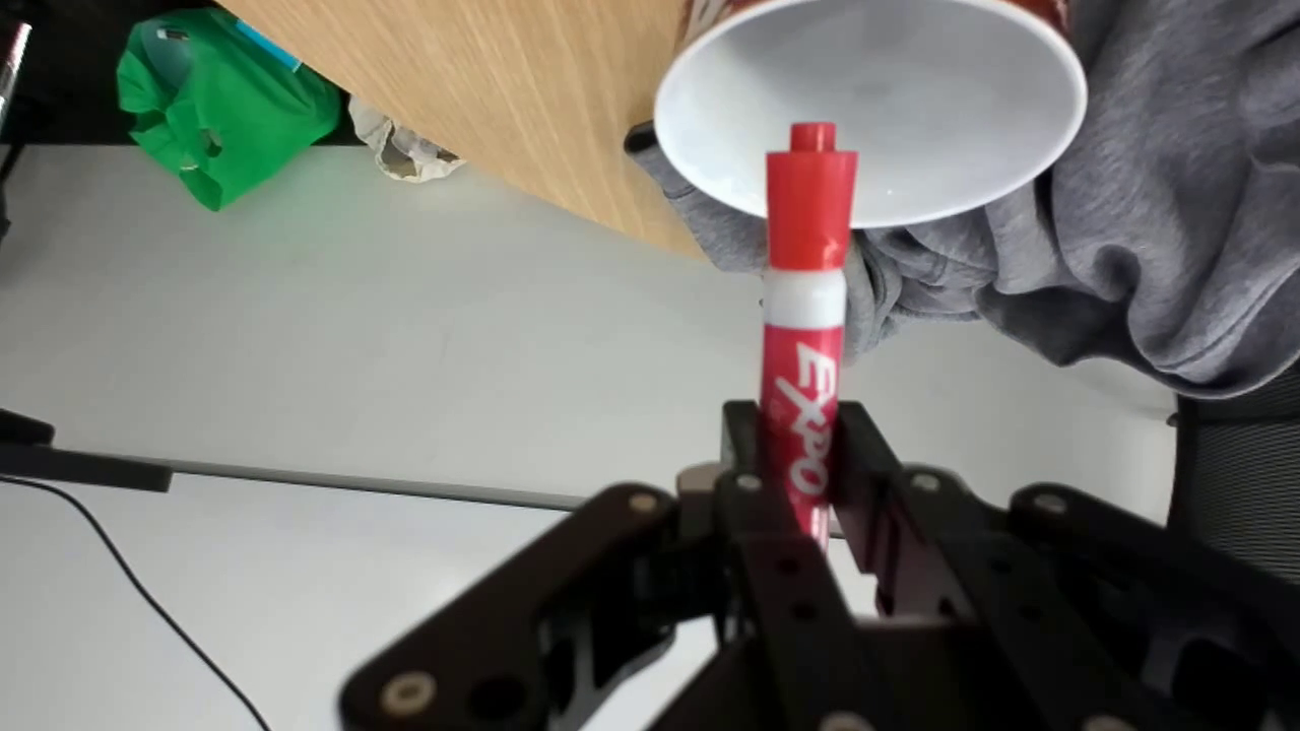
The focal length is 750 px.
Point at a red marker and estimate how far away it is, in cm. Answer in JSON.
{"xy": [809, 171], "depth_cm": 14.0}
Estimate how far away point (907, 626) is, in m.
0.095
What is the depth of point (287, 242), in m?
1.631
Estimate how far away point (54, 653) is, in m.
1.467
